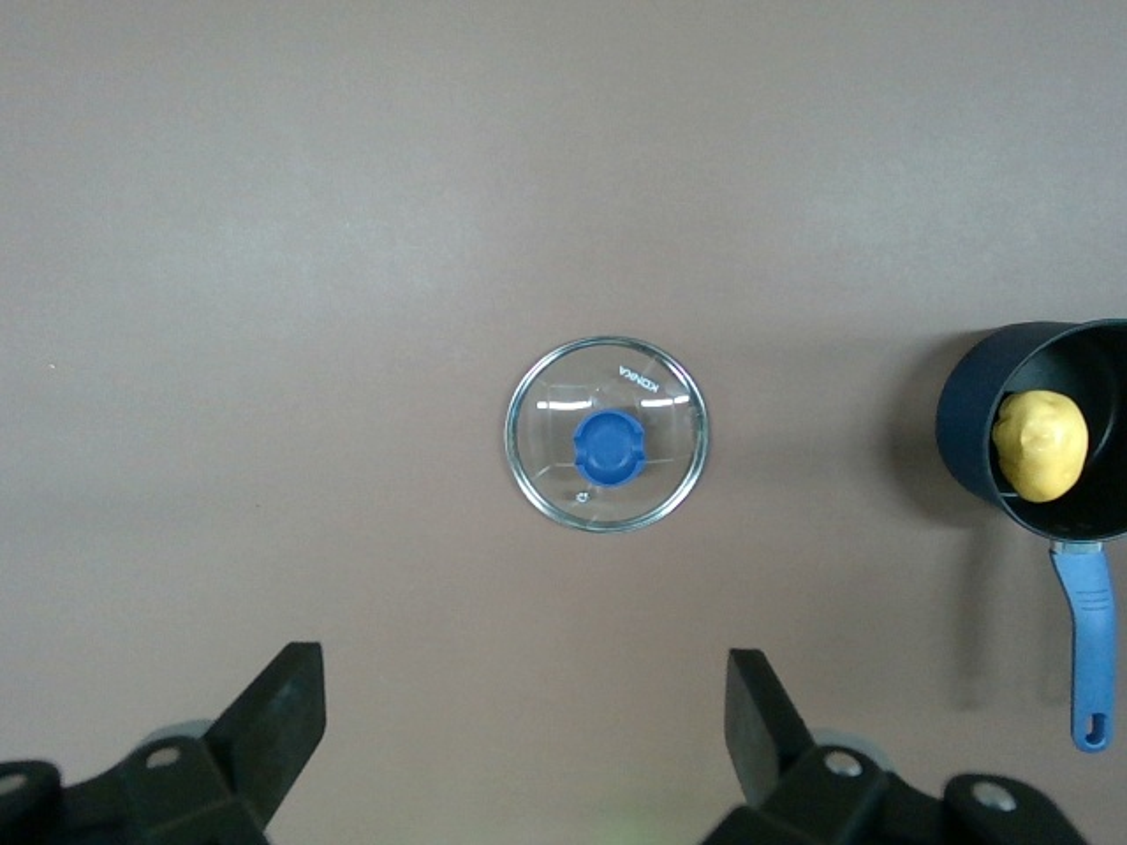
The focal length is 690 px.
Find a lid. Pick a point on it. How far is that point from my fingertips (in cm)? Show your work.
Where the fingertips would meet: at (526, 687), depth ≈ 16.4 cm
Lid: at (608, 433), depth ≈ 52.3 cm
Forward = object depth − fingertip depth = 52.3 − 16.4 = 35.9 cm
Right of the fingertips ≈ 4.0 cm
Down from the fingertips ≈ -5.9 cm
Total distance = √(forward² + right² + down²) = √(35.9² + 4.0² + (-5.9)²) = 36.6 cm
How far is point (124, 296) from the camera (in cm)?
57.0
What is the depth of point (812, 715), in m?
0.639
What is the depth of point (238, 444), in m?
0.594
